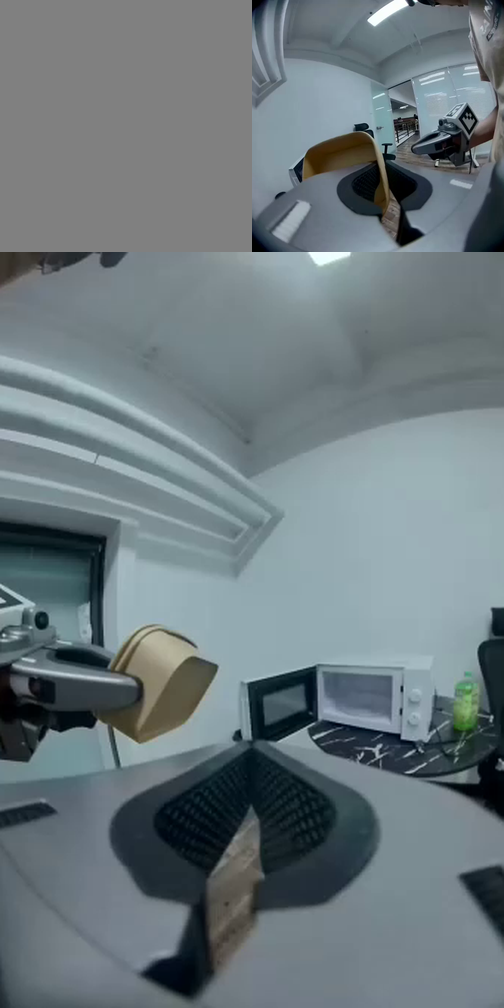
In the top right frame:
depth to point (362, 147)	0.14 meters.
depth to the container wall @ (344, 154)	0.14 meters.
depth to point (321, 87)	1.09 meters.
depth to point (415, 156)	1.96 meters.
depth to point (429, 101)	1.76 meters.
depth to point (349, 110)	1.51 meters.
